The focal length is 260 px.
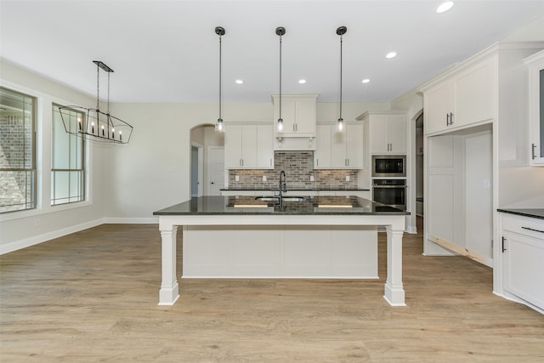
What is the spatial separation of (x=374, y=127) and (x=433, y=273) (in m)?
3.01

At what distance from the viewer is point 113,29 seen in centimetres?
288

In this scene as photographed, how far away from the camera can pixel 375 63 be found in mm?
3770

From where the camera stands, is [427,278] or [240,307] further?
[427,278]

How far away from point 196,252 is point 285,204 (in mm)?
1141

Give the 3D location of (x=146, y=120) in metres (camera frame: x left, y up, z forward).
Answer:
(2.87, 1.40, 5.97)

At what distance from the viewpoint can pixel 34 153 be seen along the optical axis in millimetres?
4371

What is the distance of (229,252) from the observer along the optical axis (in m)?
2.95

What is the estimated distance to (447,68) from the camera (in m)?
3.96

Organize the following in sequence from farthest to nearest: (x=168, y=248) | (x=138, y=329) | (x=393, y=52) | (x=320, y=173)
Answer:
1. (x=320, y=173)
2. (x=393, y=52)
3. (x=168, y=248)
4. (x=138, y=329)

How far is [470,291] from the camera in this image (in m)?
2.67

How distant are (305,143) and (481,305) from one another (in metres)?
3.76

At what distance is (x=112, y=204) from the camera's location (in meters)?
6.03

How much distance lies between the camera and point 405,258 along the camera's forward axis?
3740 millimetres

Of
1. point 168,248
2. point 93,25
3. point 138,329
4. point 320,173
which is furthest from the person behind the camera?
point 320,173

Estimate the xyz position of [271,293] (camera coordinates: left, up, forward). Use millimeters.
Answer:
(4, -1115, 2590)

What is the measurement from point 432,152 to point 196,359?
12.5 ft

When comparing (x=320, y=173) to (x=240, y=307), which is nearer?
(x=240, y=307)

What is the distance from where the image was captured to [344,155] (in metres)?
5.56

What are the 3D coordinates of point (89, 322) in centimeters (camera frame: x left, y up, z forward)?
(147, -114, 210)

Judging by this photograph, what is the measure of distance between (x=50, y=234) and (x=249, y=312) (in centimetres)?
439

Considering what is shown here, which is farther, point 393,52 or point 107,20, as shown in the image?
point 393,52

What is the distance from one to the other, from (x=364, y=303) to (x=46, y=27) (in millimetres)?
4392
